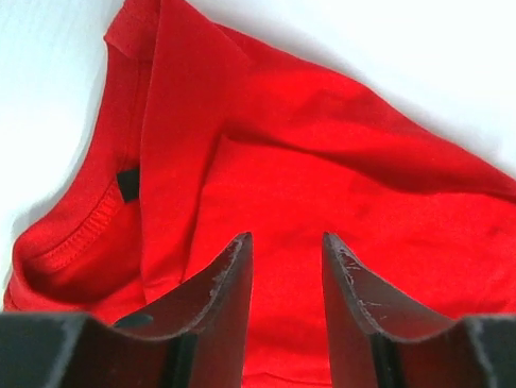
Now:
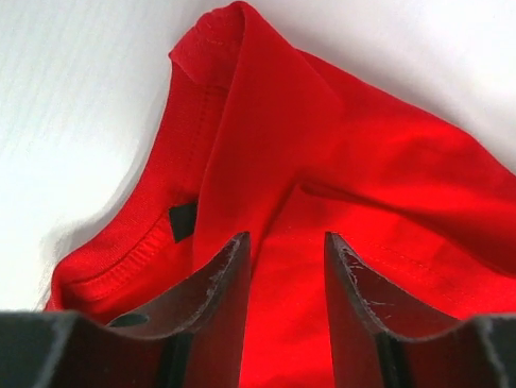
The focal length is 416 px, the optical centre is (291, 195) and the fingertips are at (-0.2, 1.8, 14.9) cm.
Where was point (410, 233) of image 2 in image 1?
[325, 171]
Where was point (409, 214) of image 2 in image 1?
[322, 154]
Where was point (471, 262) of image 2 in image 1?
[379, 189]
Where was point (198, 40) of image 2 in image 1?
[126, 19]
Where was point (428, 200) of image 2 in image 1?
[333, 138]
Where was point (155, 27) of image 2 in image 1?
[90, 15]
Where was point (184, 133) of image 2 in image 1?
[123, 104]
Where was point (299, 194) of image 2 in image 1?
[226, 144]
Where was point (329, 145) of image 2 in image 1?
[246, 97]
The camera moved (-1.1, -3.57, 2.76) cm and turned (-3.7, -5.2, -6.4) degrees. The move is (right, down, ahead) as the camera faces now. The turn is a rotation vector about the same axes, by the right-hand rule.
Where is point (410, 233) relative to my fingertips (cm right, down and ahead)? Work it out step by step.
Match in image 1: (325, 171)
Lens distortion: small
Without the rotation = (325, 171) rotated by (3.7, 5.2, 6.4) degrees = (368, 150)
Parallax in y = 150 − 233 = -83 px
Pixels from centre = 150 − 195 = -45 px
Depth = (focal length × move down − pixels from centre × move ahead) / parallax = (416 × (-3.57) − (-45) × 2.76) / (-83) = (-1485.12 − (-124.2)) / (-83) = -1360.92 / (-83) = 16.4 cm
Right of the camera = (x − centre x) × depth / focal length = (410 − 291) × 16.4 / 416 = 4.7 cm
Down from the camera = (y − centre y) × depth / focal length = (233 − 195) × 16.4 / 416 = 1.5 cm
Offset = (right, down, depth) − fingertips = (4.7, 1.5, 16.4) − (-0.2, 1.8, 14.9) = (4.9, -0.3, 1.5) cm
Is that point where the fingertips would close? maybe
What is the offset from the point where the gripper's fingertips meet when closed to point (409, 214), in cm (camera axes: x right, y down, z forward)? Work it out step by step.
Match in image 1: (322, 154)
Lens distortion: small
Without the rotation = (322, 154) rotated by (3.7, 5.2, 6.4) degrees = (367, 132)
Parallax in y = 132 − 214 = -82 px
Pixels from centre = 132 − 195 = -63 px
Depth = (focal length × move down − pixels from centre × move ahead) / parallax = (416 × (-3.57) − (-63) × 2.76) / (-82) = (-1485.12 − (-173.88)) / (-82) = -1311.24 / (-82) = 16.0 cm
Right of the camera = (x − centre x) × depth / focal length = (409 − 291) × 16.0 / 416 = 4.5 cm
Down from the camera = (y − centre y) × depth / focal length = (214 − 195) × 16.0 / 416 = 0.7 cm
Offset = (right, down, depth) − fingertips = (4.5, 0.7, 16.0) − (-0.2, 1.8, 14.9) = (4.7, -1.1, 1.1) cm
Is that point where the fingertips would close? no
